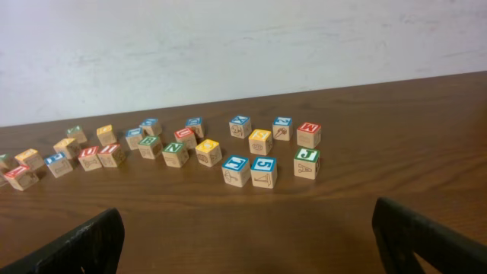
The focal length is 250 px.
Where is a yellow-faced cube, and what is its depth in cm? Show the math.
Location: (208, 151)
Edge pixels: (204, 140), (212, 164)
Apparent size = √((212 − 204)² + (164 − 140)²) = 25 px
Real size ≈ 4.2 cm
Depth = focal length × real size ÷ apparent size = 250 × 4.2 ÷ 25 = 42.0 cm
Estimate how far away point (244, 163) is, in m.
0.345
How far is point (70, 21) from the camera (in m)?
0.538
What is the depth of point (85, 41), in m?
0.560
